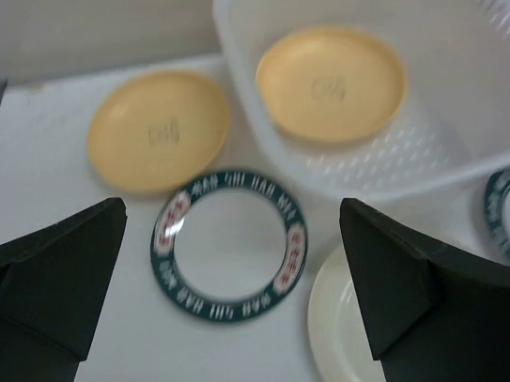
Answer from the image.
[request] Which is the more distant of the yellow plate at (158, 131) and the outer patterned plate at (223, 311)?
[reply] The yellow plate.
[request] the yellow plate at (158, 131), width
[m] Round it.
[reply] 0.20 m.
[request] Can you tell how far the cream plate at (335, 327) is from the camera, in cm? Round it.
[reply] 36 cm.
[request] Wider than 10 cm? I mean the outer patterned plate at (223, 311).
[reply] Yep.
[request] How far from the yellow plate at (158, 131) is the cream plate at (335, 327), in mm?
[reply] 336 mm.
